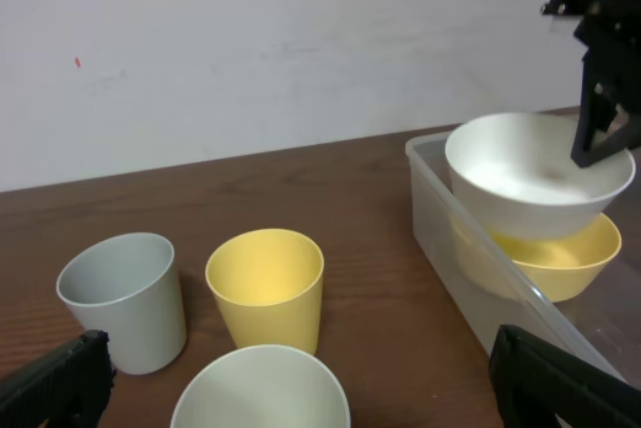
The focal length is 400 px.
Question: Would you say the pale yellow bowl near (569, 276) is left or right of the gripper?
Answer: Right.

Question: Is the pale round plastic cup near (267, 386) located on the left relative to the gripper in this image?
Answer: Yes.

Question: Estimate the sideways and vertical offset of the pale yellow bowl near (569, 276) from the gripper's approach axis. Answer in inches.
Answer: 7.6 in right and 3.6 in down.

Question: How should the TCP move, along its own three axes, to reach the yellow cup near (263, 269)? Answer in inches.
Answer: 0.9 in left, 4.0 in down and 7.0 in forward.

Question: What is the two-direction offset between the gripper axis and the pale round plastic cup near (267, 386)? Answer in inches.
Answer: 0.5 in left and 4.2 in down.

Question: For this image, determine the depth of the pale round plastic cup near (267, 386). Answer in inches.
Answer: 8.4 in.

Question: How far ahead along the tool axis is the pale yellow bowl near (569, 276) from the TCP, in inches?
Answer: 6.2 in.

